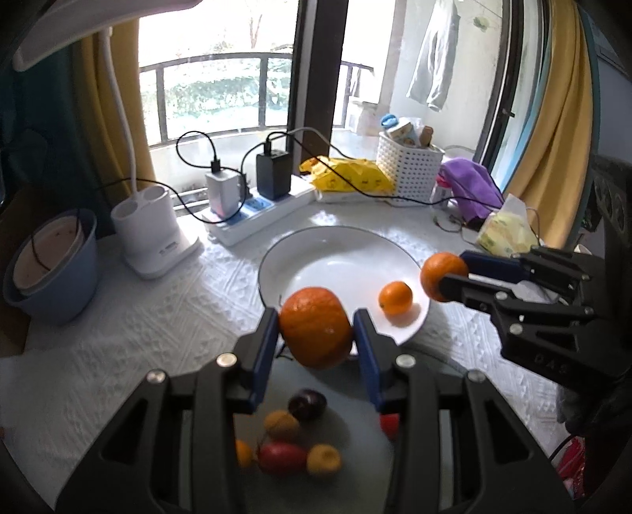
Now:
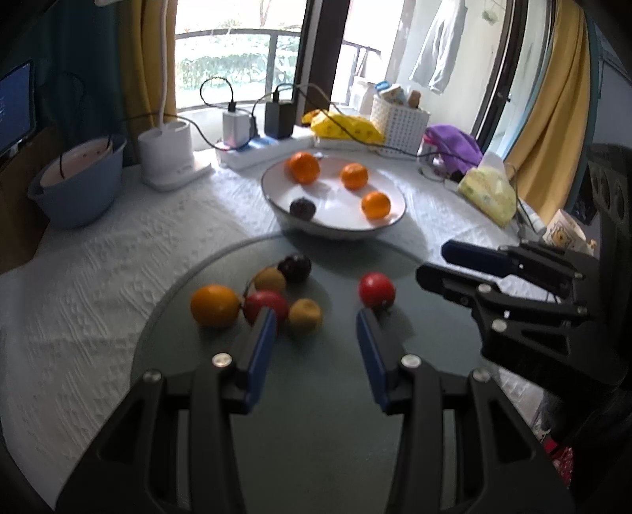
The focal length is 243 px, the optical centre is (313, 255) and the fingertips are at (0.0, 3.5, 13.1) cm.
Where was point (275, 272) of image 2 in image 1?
[288, 418]
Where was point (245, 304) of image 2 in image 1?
[259, 459]
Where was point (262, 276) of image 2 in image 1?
[276, 428]
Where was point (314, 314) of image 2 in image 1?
[334, 465]
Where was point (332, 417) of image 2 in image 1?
out of view
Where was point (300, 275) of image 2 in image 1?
[315, 413]
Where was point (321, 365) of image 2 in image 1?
[342, 496]
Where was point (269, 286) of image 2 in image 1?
[284, 438]
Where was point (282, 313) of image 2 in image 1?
[299, 462]
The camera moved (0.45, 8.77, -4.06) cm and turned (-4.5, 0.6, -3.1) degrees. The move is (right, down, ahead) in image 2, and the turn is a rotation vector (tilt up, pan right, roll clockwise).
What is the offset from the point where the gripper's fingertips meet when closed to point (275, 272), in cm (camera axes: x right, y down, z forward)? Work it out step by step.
In image 1: (288, 418)
Lens distortion: too large to triangulate
Depth by eye ≈ 18.8 cm
Right of the camera = (x − centre x) × depth ÷ focal length = (275 − 313) × 18.8 ÷ 243 = -2.9 cm
Down from the camera = (y − centre y) × depth ÷ focal length = (272 − 255) × 18.8 ÷ 243 = 1.3 cm
Offset = (right, down, depth) − fingertips = (-2.9, 1.3, 18.8) − (0.0, 3.5, 13.1) = (-2.9, -2.2, 5.7) cm
Would closing now pinch that exact spot? no
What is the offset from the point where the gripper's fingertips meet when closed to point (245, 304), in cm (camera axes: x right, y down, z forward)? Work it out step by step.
In image 1: (259, 459)
Lens distortion: too large to triangulate
Depth by eye ≈ 16.1 cm
Right of the camera ≈ -4.7 cm
Down from the camera ≈ 3.4 cm
Offset = (right, down, depth) − fingertips = (-4.7, 3.4, 16.1) − (0.0, 3.5, 13.1) = (-4.7, -0.1, 3.0) cm
Would closing now pinch that exact spot? no
